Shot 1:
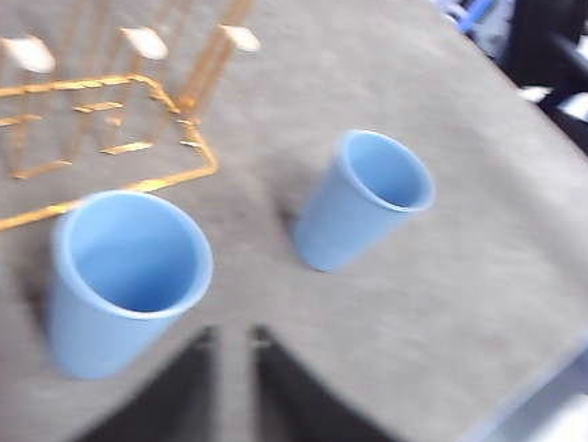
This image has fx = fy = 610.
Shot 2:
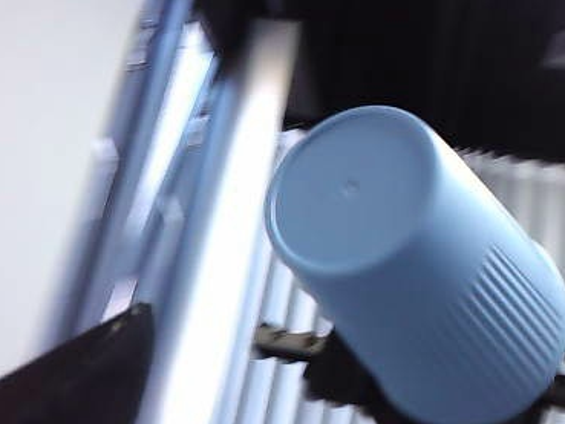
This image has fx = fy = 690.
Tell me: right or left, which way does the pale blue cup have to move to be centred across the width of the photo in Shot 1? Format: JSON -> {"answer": "right"}
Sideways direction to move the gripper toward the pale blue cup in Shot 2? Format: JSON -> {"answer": "right"}
